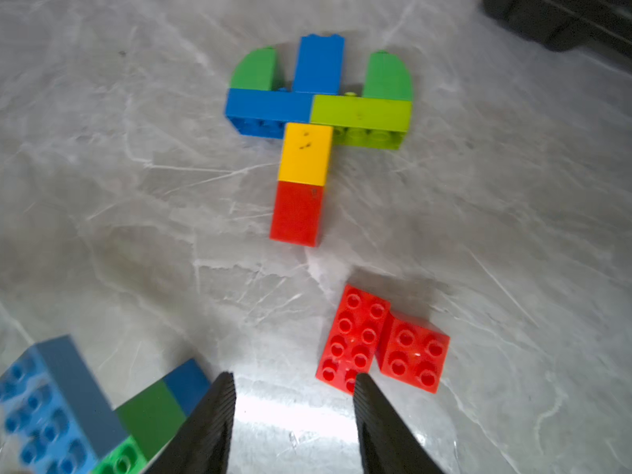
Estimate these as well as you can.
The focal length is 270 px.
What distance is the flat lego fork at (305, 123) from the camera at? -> Maybe 0.183 meters.
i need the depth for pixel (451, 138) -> Estimated at 0.204 meters.
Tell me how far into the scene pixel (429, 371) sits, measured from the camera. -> I'd estimate 0.156 meters.
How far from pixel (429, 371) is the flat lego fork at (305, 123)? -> The distance is about 0.162 meters.
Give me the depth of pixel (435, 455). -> 0.191 meters, roughly.
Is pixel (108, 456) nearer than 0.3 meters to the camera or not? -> Yes.
